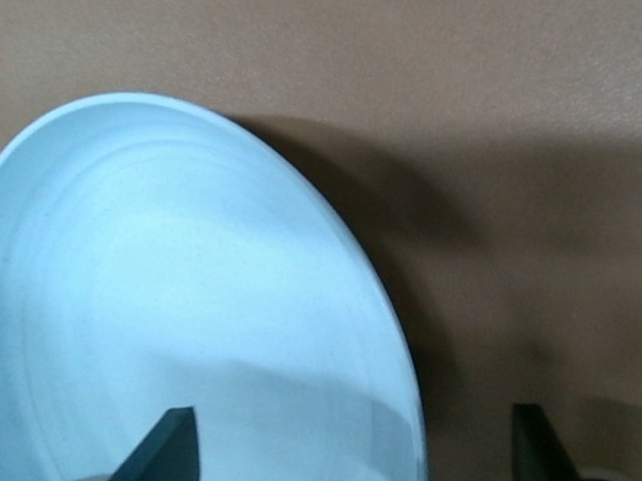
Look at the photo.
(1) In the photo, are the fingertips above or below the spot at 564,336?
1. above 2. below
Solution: 2
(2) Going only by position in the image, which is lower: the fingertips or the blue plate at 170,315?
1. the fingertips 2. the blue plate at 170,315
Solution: 1
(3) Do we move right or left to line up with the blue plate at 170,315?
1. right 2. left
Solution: 2
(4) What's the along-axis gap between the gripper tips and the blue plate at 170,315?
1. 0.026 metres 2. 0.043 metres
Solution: 2
